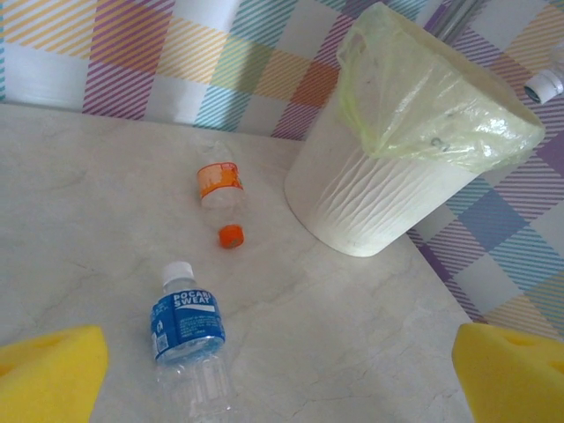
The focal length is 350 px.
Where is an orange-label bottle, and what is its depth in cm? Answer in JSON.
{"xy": [218, 175], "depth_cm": 46.0}
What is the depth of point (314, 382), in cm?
38.2
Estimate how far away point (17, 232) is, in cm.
33.6
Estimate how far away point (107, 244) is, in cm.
37.4
